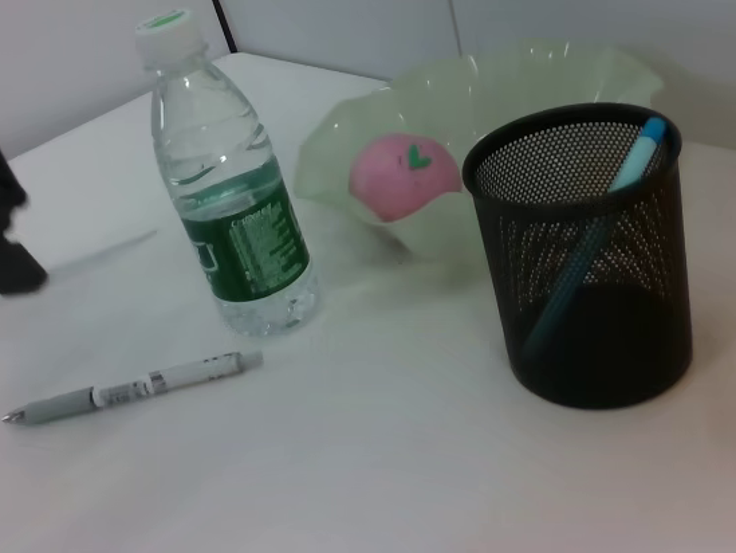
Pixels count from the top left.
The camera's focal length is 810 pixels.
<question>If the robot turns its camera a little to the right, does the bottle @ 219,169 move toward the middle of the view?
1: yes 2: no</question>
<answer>2</answer>
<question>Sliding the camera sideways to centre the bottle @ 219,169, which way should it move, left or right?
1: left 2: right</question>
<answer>1</answer>
